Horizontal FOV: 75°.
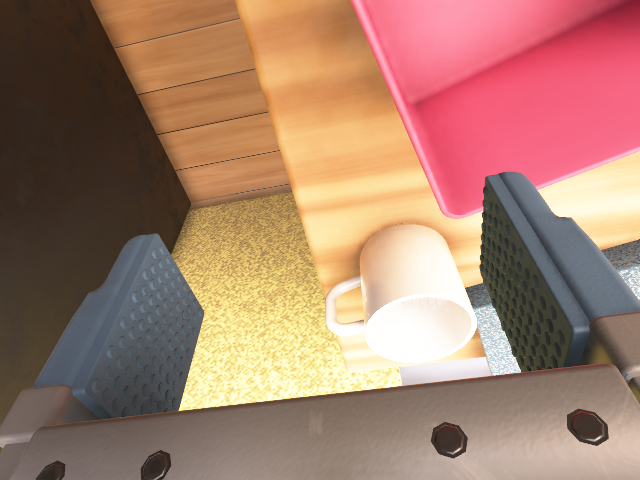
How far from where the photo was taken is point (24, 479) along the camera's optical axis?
6.6cm

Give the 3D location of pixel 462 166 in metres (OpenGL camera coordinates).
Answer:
(0.078, 0.040, -0.229)

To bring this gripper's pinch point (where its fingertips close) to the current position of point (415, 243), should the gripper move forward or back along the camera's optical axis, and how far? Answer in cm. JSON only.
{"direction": "forward", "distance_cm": 22.7}

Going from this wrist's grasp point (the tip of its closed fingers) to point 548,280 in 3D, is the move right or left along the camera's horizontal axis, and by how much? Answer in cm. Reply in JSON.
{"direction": "right", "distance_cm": 4.3}

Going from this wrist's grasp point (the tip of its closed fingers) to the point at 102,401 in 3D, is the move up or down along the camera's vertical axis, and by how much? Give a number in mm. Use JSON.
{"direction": "down", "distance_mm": 31}

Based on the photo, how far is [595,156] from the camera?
0.617 ft

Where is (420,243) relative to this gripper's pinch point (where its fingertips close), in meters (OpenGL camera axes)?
(0.084, 0.001, -0.228)

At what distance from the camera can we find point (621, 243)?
1.313 ft

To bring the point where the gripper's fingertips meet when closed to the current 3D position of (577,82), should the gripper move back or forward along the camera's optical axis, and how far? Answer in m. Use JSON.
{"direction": "forward", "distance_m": 0.099}

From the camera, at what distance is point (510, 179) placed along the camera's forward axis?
108 mm

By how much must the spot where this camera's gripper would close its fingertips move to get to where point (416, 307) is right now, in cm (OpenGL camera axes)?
(9.3, -6.2, -27.9)

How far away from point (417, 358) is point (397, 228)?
0.381ft

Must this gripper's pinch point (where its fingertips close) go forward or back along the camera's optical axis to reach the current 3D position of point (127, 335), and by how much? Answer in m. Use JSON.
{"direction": "back", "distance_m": 0.028}

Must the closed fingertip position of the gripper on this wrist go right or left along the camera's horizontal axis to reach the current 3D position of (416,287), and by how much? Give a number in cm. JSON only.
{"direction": "right", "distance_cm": 7.2}

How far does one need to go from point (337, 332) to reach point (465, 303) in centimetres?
11.0

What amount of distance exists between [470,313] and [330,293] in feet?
0.419

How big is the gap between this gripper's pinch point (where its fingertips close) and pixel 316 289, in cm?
75.9

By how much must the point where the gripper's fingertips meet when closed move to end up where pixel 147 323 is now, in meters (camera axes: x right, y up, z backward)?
(-0.048, -0.018, 0.019)

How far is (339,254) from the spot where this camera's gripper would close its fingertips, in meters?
0.278

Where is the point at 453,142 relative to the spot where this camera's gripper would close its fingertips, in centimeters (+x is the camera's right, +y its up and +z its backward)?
(7.7, 6.2, -11.7)
